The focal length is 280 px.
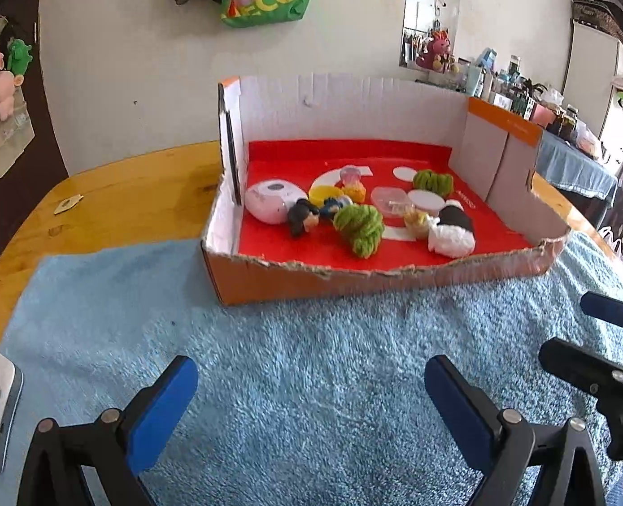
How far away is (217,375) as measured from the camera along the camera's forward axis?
0.415 ft

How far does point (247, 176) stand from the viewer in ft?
0.93

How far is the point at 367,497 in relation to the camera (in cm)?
8.3

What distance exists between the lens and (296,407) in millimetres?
117

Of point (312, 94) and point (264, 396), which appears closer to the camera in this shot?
point (264, 396)

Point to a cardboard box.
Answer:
(400, 277)

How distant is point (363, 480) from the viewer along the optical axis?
9.0 centimetres

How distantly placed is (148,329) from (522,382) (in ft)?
0.77

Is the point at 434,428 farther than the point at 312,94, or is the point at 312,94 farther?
the point at 312,94

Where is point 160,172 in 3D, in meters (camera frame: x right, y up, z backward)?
(-0.201, 0.112, -0.319)

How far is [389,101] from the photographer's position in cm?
27.4

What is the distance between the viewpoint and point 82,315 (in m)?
0.15

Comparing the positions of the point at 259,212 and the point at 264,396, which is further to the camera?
the point at 259,212

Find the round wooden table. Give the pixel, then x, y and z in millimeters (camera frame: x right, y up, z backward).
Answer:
(131, 192), at (-223, 81, -285)

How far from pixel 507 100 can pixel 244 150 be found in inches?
52.16

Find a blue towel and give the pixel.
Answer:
(310, 394)

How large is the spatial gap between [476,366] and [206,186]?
295 millimetres

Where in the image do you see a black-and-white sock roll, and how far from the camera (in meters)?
[451, 235], 0.177 meters

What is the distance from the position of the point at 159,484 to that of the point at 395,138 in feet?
1.23

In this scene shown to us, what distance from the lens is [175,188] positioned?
28.4 centimetres

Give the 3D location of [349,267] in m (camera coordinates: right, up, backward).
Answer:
(0.025, -0.010, -0.179)
